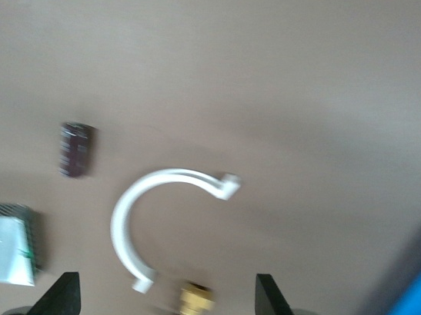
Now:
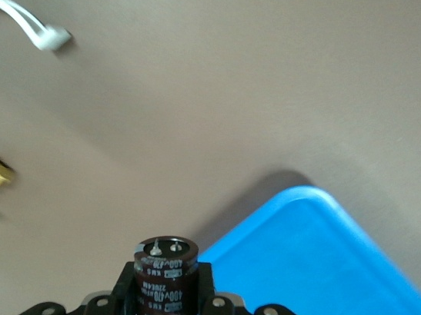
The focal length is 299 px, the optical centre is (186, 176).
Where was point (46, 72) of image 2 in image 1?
[220, 209]
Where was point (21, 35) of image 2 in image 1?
[193, 190]
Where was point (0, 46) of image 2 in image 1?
[178, 203]
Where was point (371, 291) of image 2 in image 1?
out of view
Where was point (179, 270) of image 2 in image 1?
moved
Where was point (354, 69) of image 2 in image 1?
out of view
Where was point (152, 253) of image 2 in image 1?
moved
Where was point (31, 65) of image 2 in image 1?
[207, 208]
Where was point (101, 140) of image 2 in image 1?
[279, 243]
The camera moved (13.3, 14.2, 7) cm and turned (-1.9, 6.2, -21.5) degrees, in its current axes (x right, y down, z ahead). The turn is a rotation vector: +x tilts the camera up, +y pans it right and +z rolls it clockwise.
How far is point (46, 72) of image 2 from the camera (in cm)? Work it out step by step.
Match in image 1: (220, 209)
Lens distortion: small
Without the rotation = (220, 209) rotated by (1.9, -6.2, 21.5) degrees = (176, 203)
Shift in y = 203 - 72 = 131 px
Pixels from centre = 203 - 176 = 27 px
Depth = (focal length × move down - pixels from centre × move ahead) / shift = (299 × 14.2 - 27 × 7) / 131 = (4245.8 - 189) / 131 = 4056.8 / 131 = 31.0 cm
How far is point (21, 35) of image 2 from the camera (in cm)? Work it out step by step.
Match in image 1: (193, 190)
Lens distortion: small
Without the rotation = (193, 190) rotated by (1.9, -6.2, 21.5) degrees = (158, 176)
Shift in y = 176 - 35 = 141 px
Pixels from centre = 176 - 176 = 0 px
Depth = (focal length × move down - pixels from centre × move ahead) / shift = (299 × 14.2 - 0 × 7) / 141 = (4245.8 - 0) / 141 = 4245.8 / 141 = 30.1 cm
